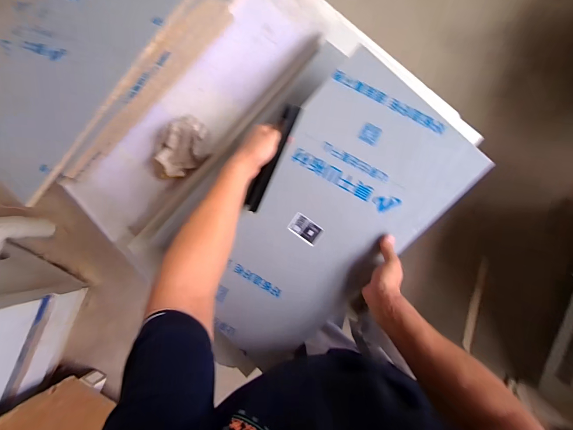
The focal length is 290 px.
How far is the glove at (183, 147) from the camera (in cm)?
73.8
